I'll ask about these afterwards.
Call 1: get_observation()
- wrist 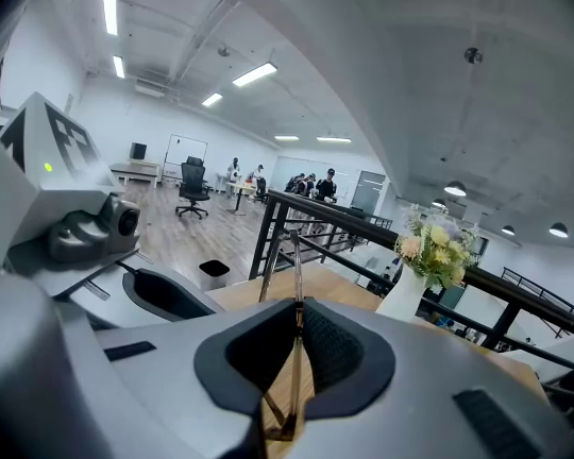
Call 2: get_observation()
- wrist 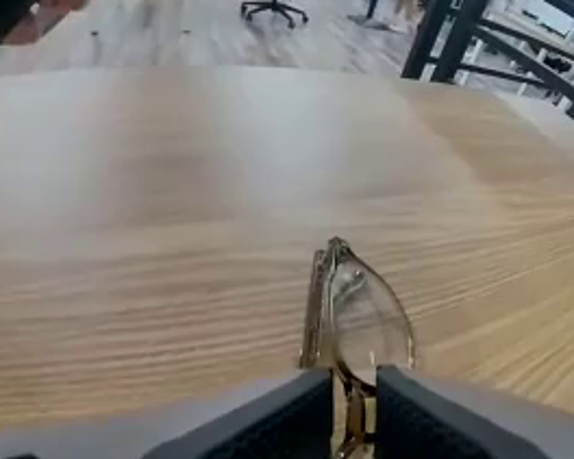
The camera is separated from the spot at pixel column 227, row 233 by 0.17 metres.
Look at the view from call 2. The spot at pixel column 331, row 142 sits 0.23 metres from the camera.
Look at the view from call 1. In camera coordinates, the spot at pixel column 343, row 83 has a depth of 1.07 metres.
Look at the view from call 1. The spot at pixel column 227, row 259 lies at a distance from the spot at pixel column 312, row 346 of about 2.05 metres.
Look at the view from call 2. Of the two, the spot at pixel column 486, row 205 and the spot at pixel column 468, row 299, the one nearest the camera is the spot at pixel column 468, row 299.
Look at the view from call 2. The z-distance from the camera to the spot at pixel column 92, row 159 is 0.19 metres.
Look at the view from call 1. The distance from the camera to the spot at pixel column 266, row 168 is 5.36 metres.
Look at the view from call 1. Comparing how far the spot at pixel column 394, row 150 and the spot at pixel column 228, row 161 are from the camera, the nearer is the spot at pixel column 394, row 150.
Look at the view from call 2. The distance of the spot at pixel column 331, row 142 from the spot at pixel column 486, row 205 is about 0.13 metres.
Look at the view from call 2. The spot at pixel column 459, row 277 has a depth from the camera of 0.17 metres.
